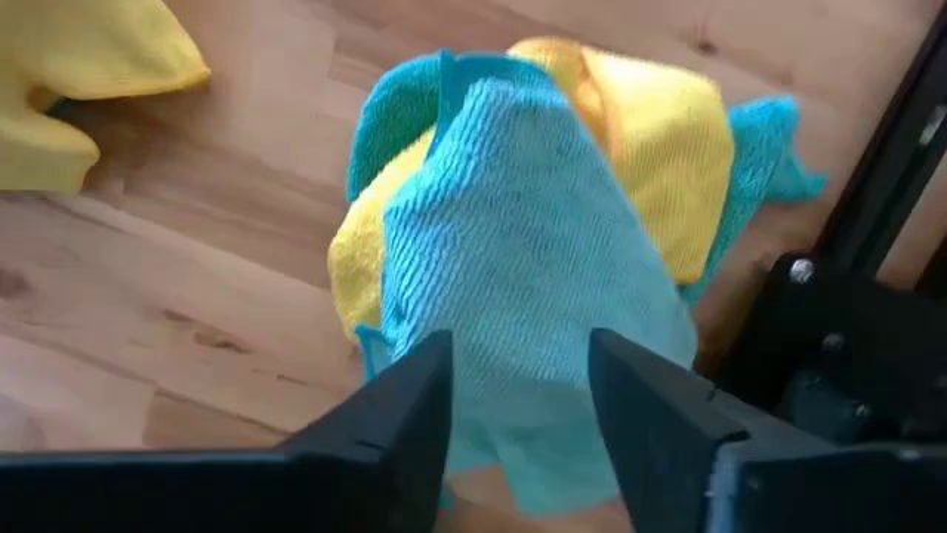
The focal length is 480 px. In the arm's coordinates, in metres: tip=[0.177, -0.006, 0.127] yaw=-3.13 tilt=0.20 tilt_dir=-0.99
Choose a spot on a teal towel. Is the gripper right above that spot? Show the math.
Teal towel: pixel (517, 253)
Going straight down, the gripper lands at: (531, 299)
Gap right in the image ≈ -0.004 m
Gap up in the image ≈ 0.014 m
Image right, in the arm's axes = (cos(yaw), sin(yaw)) = (cos(-3.13), sin(-3.13)) = (-1.000, -0.012)
Image up, in the arm's axes = (-sin(yaw), cos(yaw)) = (0.012, -1.000)
Move = gap right * image right + gap up * image up = -0.004 * (-1.000, -0.012) + 0.014 * (0.012, -1.000) = (0.004, -0.014) m
New position = tip + move = (0.177, -0.006) + (0.004, -0.014) = (0.181, -0.020) m
Length of the move = sqrt(0.004^2 + (-0.014)^2) = 0.015 m
Lined up (within 0.02 m)? 0.015 < 0.02, so yes
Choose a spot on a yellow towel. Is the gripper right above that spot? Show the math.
Yellow towel: pixel (650, 120)
Going straight down, the gripper lands at: (531, 299)
Gap right in the image ≈ 0.044 m
Gap up in the image ≈ 0.059 m
Image right, in the arm's axes = (cos(yaw), sin(yaw)) = (cos(-3.13), sin(-3.13)) = (-1.000, -0.012)
Image up, in the arm's axes = (-sin(yaw), cos(yaw)) = (0.012, -1.000)
Move = gap right * image right + gap up * image up = 0.044 * (-1.000, -0.012) + 0.059 * (0.012, -1.000) = (-0.043, -0.060) m
New position = tip + move = (0.177, -0.006) + (-0.043, -0.060) = (0.134, -0.066) m
Length of the move = sqrt((-0.043)^2 + (-0.060)^2) = 0.074 m
Lined up (within 0.02 m)? 0.074 >= 0.02, so no
